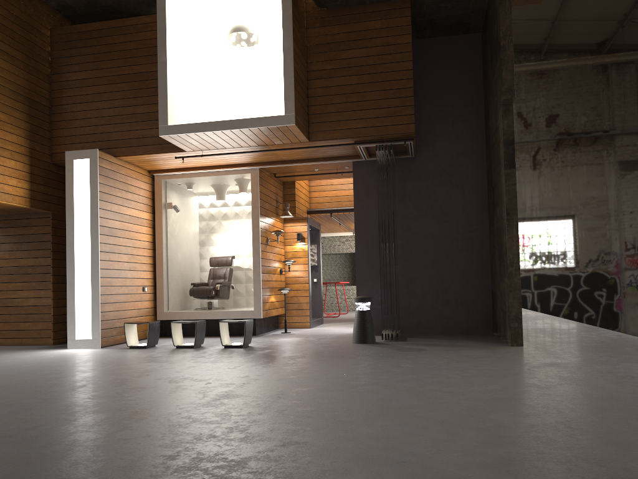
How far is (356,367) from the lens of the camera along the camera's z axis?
5.76 m

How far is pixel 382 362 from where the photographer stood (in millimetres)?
6079

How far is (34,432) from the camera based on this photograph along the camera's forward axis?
3384 mm

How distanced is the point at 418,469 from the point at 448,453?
29 centimetres

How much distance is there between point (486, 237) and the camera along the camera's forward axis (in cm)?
923

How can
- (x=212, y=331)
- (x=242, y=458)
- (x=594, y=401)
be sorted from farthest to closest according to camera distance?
(x=212, y=331), (x=594, y=401), (x=242, y=458)

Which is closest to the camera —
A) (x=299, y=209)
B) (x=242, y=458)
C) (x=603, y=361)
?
(x=242, y=458)

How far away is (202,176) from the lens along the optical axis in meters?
10.1

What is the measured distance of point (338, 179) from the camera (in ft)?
41.9

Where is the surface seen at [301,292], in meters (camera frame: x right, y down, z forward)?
(-0.35, 0.53, 11.43)

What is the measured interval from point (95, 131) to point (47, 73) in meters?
1.33

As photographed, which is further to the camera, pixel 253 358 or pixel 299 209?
pixel 299 209

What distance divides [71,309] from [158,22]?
4.48 metres

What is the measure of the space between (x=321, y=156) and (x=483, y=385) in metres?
5.78

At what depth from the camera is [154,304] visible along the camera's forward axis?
1016cm

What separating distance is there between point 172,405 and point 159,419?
45 cm

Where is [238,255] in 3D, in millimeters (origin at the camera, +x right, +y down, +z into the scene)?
(-1705, -247, 11662)

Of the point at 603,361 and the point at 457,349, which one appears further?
the point at 457,349

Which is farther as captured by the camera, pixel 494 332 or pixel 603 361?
pixel 494 332

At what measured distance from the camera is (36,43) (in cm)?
901

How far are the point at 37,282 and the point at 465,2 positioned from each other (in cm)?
818

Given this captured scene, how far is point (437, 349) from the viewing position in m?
7.10

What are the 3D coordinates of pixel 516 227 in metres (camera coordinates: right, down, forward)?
(2.59, -0.51, 7.24)
